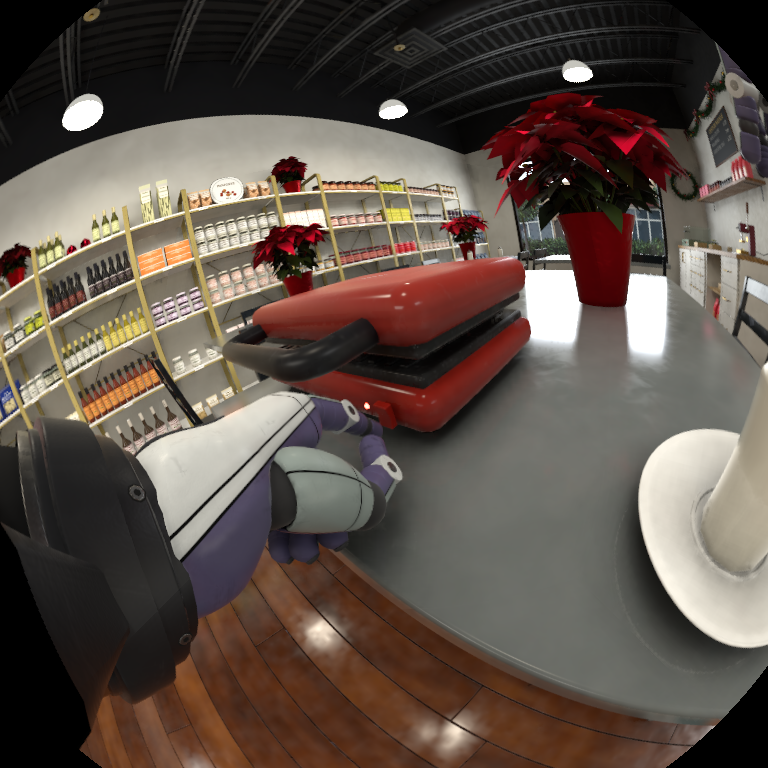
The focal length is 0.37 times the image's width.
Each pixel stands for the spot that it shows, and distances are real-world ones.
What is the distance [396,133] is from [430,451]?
15.218ft

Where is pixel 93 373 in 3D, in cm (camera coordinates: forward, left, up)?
(140.8, 225.4, 8.1)

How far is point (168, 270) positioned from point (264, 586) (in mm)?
2067

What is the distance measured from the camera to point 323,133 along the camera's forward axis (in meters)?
2.345

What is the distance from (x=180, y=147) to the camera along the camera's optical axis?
56.64 inches

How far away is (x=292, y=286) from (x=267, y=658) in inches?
63.54

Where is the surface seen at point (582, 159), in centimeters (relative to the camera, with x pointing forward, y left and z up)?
(29.7, -33.8, 38.3)

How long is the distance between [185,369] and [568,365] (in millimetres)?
2224

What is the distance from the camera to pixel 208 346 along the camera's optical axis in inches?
49.46

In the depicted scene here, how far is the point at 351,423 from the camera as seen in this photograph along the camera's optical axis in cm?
16.7

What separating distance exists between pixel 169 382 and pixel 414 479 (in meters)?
0.922

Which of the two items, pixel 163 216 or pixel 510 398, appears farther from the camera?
pixel 163 216

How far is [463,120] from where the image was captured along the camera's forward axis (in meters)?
3.770

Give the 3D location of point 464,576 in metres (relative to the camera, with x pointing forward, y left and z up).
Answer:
(0.111, -0.038, -0.091)

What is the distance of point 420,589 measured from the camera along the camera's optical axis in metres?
0.111

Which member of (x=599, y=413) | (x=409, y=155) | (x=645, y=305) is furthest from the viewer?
(x=409, y=155)

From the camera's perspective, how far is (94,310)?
1.341 m

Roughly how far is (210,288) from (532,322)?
212.2 cm

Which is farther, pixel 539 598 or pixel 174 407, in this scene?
pixel 174 407

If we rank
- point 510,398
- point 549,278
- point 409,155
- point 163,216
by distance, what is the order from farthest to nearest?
point 409,155 > point 163,216 > point 549,278 > point 510,398

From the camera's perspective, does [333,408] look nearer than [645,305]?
Yes

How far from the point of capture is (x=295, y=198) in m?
2.162

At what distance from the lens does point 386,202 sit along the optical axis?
3172 millimetres
